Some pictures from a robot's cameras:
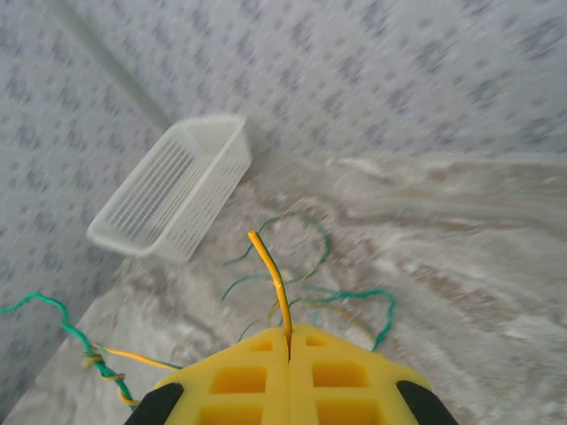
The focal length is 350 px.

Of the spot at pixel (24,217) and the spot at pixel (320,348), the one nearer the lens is the spot at pixel (320,348).
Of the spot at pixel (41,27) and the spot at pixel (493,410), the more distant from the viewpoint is the spot at pixel (41,27).
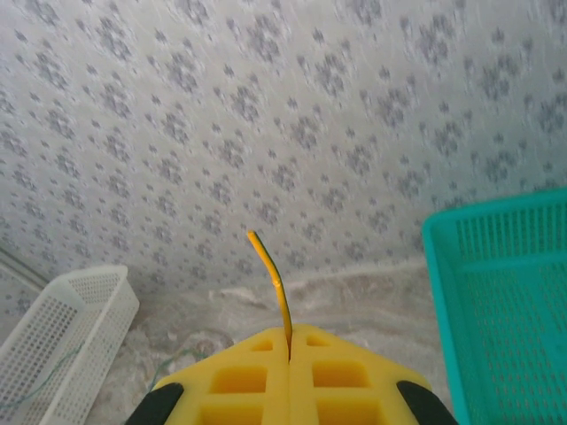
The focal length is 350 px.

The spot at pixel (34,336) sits 77.4 cm from the camera.
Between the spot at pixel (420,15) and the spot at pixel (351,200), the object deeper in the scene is the spot at pixel (351,200).
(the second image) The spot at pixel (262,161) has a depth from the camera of 51.4 cm.
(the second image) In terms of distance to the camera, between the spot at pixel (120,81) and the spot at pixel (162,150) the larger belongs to the spot at pixel (162,150).
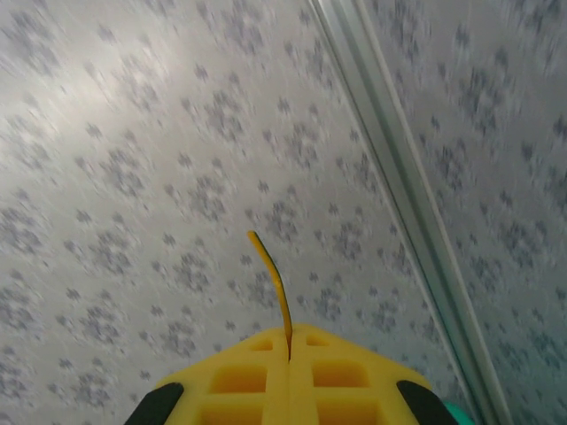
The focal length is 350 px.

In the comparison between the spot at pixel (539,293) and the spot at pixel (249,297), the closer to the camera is the spot at pixel (539,293).
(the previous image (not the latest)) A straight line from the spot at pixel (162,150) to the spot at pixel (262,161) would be 15.5 cm long.
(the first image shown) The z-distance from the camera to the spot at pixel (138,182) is 79.3 cm.
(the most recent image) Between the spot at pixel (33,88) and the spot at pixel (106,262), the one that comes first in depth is the spot at pixel (33,88).
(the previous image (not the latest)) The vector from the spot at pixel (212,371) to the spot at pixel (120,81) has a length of 48.0 cm.
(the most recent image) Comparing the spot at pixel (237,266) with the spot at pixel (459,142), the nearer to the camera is the spot at pixel (459,142).
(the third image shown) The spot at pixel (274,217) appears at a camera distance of 38.9 cm.
